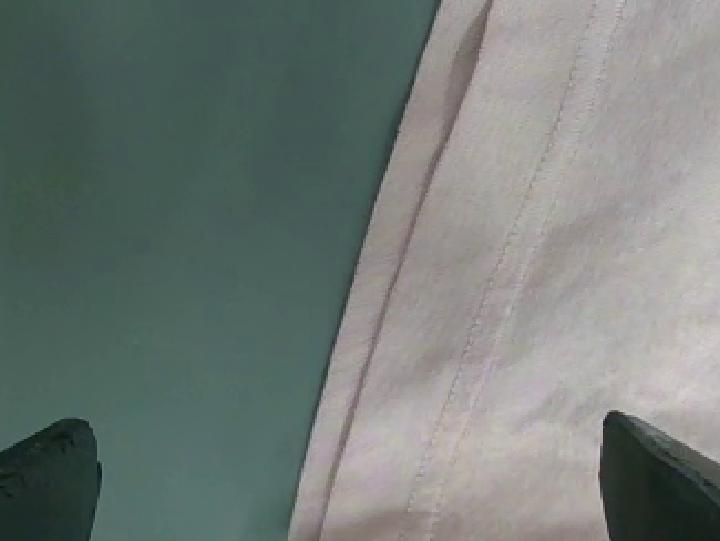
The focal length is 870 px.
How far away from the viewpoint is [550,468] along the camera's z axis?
0.200 metres

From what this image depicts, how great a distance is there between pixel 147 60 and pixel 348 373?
3.06 inches

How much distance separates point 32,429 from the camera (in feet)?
0.625

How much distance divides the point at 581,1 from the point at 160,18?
0.268 feet

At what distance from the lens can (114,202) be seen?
17.8 centimetres

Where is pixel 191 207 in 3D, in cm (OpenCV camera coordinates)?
(-3.5, -1.3, 18.0)

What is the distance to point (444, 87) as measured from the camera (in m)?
0.176

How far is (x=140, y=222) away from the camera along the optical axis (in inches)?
7.08

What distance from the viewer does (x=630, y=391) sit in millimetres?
197

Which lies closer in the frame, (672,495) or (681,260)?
(672,495)

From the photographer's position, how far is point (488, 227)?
0.183 metres

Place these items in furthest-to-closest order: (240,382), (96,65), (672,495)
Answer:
(240,382) → (96,65) → (672,495)

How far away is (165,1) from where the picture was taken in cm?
16.9

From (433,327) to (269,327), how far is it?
3.6 centimetres

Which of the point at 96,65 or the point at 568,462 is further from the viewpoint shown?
the point at 568,462

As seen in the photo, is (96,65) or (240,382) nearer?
(96,65)

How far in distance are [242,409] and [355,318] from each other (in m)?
0.033

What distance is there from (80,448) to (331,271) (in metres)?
0.068

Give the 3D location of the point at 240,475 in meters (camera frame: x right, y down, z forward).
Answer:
(-0.028, 0.047, 0.197)

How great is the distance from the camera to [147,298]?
0.184m

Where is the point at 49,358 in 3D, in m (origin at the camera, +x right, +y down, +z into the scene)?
(-0.068, 0.019, 0.186)

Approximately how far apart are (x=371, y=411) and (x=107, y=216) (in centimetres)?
7.1

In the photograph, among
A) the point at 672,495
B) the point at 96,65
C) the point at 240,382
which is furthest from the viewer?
the point at 240,382
